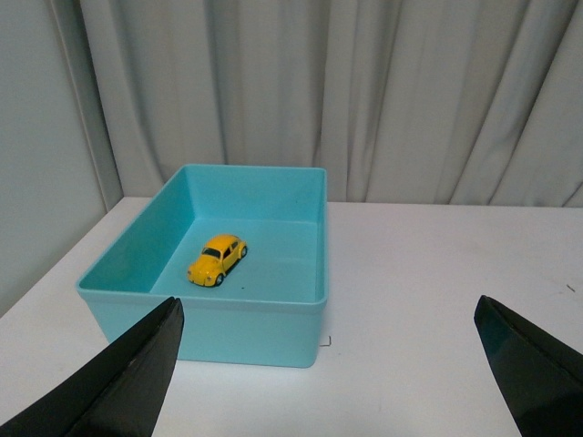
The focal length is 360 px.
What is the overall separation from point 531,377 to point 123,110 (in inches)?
25.63

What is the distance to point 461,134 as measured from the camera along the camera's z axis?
60.3cm

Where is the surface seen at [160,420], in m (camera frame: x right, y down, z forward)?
(-0.119, 0.180, 0.330)

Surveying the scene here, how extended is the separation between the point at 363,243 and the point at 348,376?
26.4 cm

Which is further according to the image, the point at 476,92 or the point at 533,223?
the point at 533,223

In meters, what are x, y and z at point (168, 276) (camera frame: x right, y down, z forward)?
(-0.169, 0.073, 0.501)

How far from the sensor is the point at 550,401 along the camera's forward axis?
76 millimetres

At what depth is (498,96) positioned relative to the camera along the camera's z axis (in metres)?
0.556

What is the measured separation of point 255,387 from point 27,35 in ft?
1.721

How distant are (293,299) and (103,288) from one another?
0.722 ft

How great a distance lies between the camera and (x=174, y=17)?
1.702ft

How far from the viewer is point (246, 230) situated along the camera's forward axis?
61.1cm

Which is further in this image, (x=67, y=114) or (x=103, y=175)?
(x=103, y=175)

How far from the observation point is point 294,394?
1.168 feet

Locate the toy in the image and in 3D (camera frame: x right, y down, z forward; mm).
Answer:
[217, 259], at (-97, 47, 475)

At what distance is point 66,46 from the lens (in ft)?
1.737

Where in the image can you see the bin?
(274, 319)

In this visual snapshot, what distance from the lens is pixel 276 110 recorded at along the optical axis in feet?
1.933

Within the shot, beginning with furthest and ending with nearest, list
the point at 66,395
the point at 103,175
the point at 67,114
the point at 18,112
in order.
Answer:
the point at 103,175 → the point at 67,114 → the point at 18,112 → the point at 66,395
